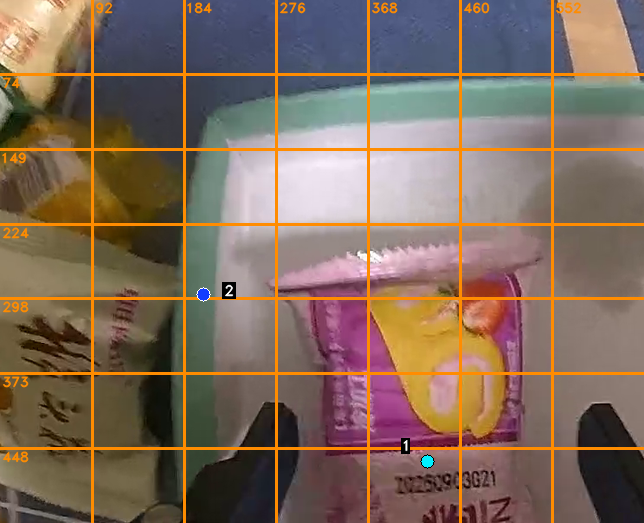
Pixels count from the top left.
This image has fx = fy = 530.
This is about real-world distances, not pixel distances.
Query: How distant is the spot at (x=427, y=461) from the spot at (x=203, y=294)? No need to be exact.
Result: about 0.07 m
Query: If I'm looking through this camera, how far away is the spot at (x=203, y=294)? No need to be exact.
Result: about 0.13 m
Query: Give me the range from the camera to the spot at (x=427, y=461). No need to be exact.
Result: about 0.09 m
